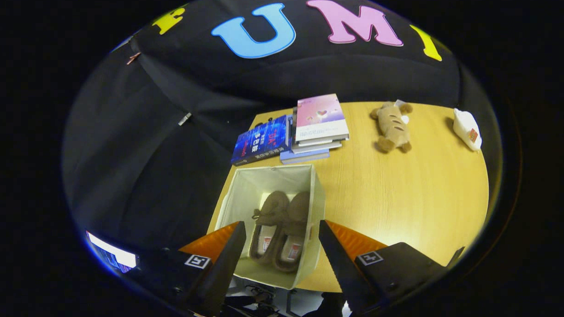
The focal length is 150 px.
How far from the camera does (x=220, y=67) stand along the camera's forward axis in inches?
22.46

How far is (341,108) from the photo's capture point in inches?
23.42

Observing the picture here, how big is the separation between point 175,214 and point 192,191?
0.682 ft

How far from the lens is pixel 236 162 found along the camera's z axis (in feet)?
1.929

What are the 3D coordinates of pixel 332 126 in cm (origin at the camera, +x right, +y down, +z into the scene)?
(15.0, -11.2, 42.4)

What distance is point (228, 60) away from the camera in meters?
0.530

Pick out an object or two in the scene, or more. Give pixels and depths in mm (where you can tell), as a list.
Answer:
- lit screen [111,257]
- blue book [260,141]: 560 mm
- plush toy [392,127]: 368 mm
- wooden table [399,191]: 313 mm
- white packet [466,128]
- cream fabric storage box [317,196]

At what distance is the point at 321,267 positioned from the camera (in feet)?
0.930

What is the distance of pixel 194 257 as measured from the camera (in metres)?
0.061

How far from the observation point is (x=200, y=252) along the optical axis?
0.075 metres

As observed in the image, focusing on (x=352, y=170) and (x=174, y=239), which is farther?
(x=174, y=239)

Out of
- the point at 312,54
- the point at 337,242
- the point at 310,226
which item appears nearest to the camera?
the point at 337,242

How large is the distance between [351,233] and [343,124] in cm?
38.0

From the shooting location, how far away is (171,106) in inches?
27.85

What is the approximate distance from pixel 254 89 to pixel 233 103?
0.659 ft

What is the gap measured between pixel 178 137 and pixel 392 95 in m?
1.184

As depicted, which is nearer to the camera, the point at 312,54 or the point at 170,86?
the point at 312,54

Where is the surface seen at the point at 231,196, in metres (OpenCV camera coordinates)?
(-0.119, 0.102, 0.330)
